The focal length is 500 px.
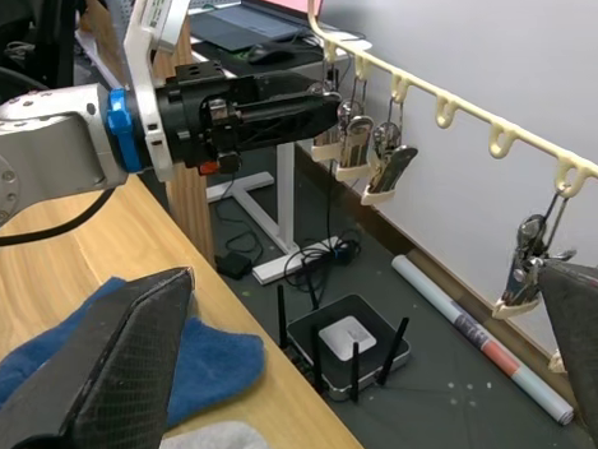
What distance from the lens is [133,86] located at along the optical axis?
0.297 metres

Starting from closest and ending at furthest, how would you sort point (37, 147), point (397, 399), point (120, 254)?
point (37, 147) < point (120, 254) < point (397, 399)

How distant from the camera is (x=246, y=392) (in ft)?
1.249

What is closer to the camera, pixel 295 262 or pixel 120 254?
pixel 120 254

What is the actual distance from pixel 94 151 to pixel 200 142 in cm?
5.8

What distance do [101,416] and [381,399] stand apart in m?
1.093

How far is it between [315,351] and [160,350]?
3.494 feet

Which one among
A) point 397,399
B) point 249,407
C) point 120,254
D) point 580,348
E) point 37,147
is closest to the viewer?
point 580,348

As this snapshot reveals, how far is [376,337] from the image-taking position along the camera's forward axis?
1.165 meters

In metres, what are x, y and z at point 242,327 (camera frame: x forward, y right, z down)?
(0.432, -0.048, 0.088)

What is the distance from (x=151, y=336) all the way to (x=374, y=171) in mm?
283

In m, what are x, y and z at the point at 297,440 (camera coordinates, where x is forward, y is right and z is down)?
(0.349, -0.001, 0.151)

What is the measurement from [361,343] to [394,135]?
880mm

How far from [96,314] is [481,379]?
1181 millimetres

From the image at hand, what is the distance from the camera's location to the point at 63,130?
0.270 m

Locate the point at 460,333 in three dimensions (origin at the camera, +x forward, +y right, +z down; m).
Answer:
(1.221, 0.402, 0.271)

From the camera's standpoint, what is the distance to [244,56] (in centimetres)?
107.3

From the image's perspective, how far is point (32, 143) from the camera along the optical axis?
0.861ft

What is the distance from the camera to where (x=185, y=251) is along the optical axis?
0.512 m

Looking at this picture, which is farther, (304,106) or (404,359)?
(404,359)

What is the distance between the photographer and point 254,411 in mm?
368

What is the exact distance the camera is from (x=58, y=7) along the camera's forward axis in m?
1.095

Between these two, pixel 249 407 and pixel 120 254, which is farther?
pixel 120 254
